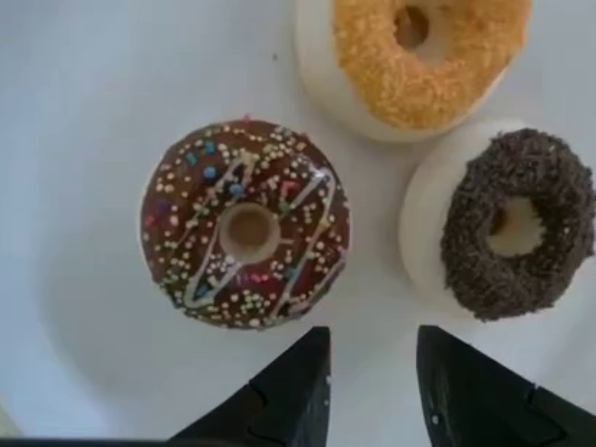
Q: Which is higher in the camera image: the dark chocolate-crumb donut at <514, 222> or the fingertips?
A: The dark chocolate-crumb donut at <514, 222>
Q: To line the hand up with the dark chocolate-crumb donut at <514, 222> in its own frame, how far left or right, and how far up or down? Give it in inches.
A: Right: 1.5 inches, up: 1.0 inches
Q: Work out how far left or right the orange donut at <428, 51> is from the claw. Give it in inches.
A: Right: 0.5 inches
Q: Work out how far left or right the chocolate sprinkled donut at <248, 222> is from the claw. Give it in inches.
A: Left: 0.9 inches
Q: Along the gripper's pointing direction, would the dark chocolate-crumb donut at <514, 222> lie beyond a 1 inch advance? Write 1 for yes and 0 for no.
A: 0
